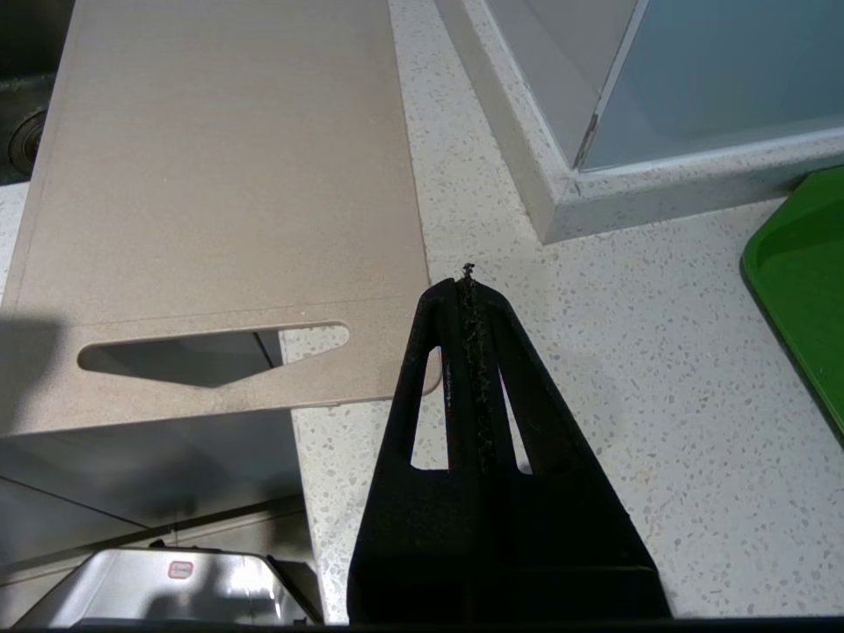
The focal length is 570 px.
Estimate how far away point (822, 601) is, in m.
0.268
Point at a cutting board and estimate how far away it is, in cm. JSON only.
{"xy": [221, 192], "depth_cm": 36.5}
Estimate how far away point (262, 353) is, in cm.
32.7
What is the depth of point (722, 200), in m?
0.362
